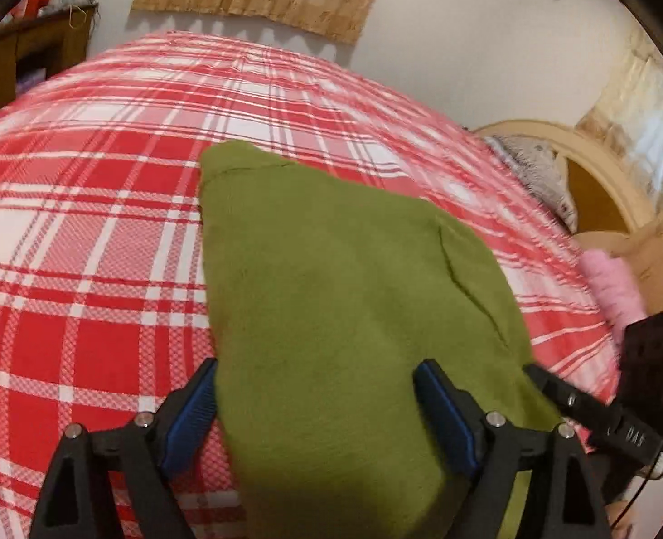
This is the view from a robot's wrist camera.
The distance from the camera to the spot at pixel column 422, row 65 comes out to 159 cm.
Measured point to point, the spot at pixel column 550, row 284 and the spot at pixel column 430, row 238 are 40 cm apart.
Of the spot at pixel column 550, row 284 and the spot at pixel column 490, row 361, nearest the camera position is the spot at pixel column 490, row 361.
Relative to the camera, the spot at pixel column 418, row 446 sits at a depth of 9 cm.
